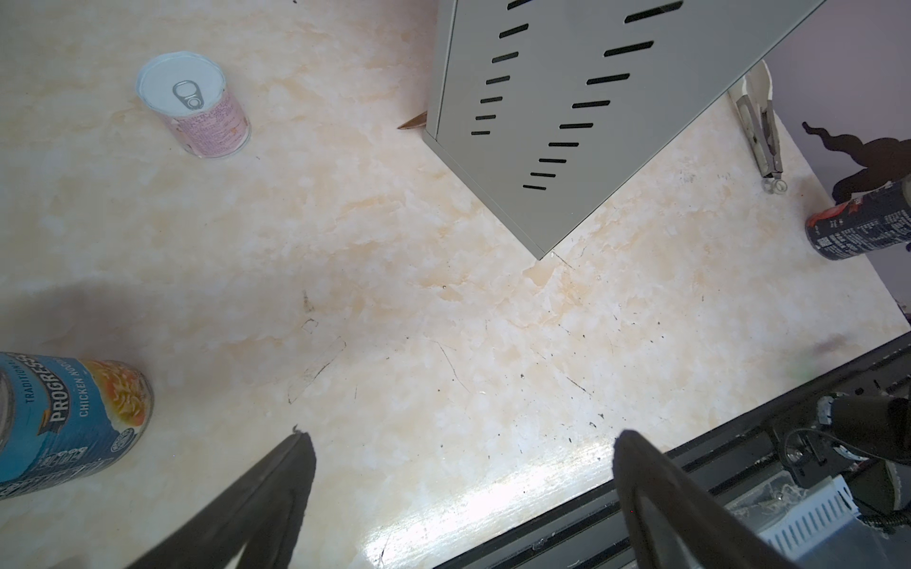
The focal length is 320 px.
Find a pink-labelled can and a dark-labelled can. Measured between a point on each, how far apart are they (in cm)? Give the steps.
Pink-labelled can: at (181, 86), depth ≈ 30.9 cm
Dark-labelled can: at (93, 399), depth ≈ 22.5 cm
Difference across the image ≈ 25.4 cm
Depth difference = 30.9 - 22.5 = 8.4 cm
Distance = √(difference across the image² + depth difference²) = √(25.4² + 8.4²) = 26.8 cm
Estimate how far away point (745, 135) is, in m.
0.54
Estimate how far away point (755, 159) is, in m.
0.52
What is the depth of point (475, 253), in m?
0.38
